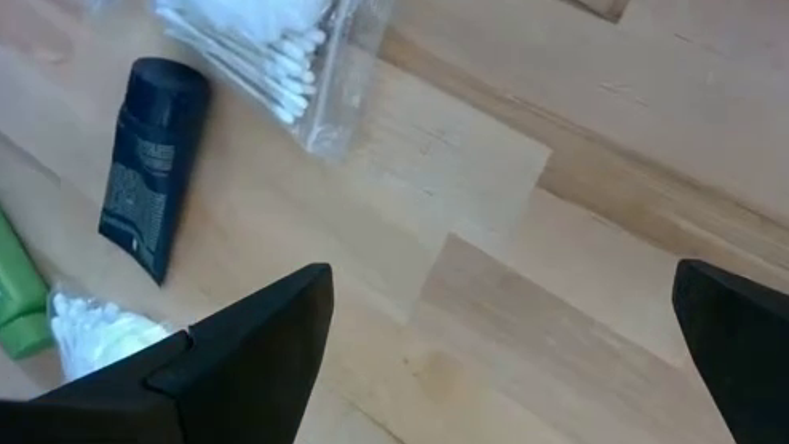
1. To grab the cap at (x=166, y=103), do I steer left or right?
left
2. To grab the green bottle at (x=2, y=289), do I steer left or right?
left
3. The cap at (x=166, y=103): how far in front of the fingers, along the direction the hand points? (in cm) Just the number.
11.5
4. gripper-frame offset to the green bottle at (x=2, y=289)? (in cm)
25.0 left / 8.0 down / 13.8 forward
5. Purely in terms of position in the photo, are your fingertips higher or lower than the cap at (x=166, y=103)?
lower
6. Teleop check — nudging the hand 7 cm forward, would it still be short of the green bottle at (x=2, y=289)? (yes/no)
yes
